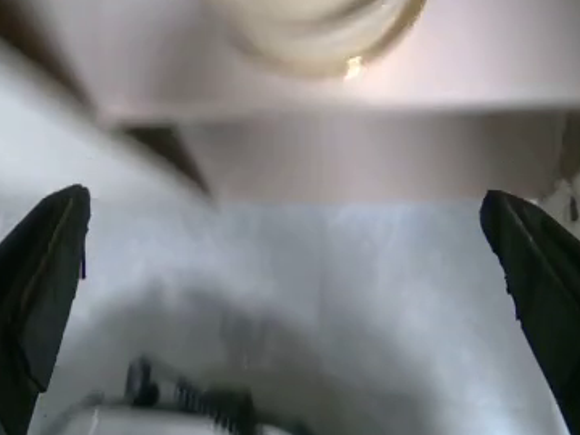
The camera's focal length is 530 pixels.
the spot at [87, 419] camera distance: 53.4 cm.
the spot at [323, 153] to the spot at [87, 419] dist: 40.2 cm.
the spot at [0, 160] to the spot at [103, 153] straight line: 9.1 cm.
